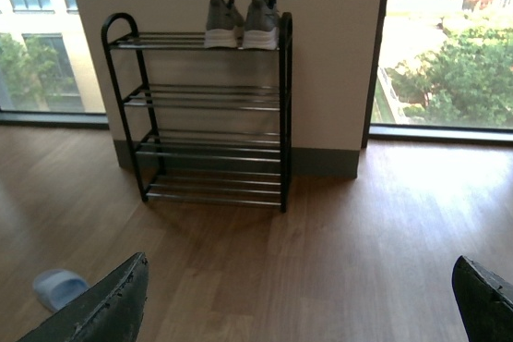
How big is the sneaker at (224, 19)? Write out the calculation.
True size: about 10.7 cm
Edge pixels: (223, 46), (226, 2)
Size in the image = sqrt((226 - 223)^2 + (46 - 2)^2) = 44 px
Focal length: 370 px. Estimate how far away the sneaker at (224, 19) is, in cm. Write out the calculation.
Depth = focal length * true size / size in the image = 370 * 10.7 / 44 = 90.0 cm
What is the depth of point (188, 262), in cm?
99.0
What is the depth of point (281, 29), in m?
0.901
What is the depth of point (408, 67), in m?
1.392
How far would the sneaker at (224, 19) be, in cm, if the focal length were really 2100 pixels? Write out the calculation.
Depth = focal length * true size / size in the image = 2100 * 10.7 / 44 = 510.7 cm
